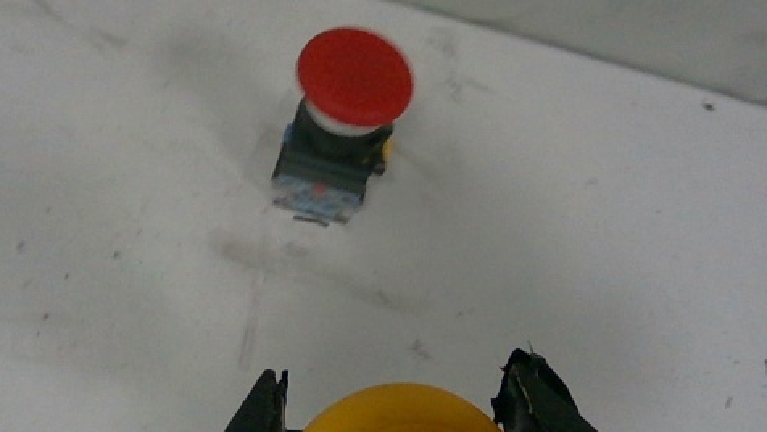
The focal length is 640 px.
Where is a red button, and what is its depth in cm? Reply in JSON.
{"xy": [355, 76], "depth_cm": 20.3}
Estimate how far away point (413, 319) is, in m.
0.254
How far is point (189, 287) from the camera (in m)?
0.243
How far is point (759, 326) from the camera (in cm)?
28.1
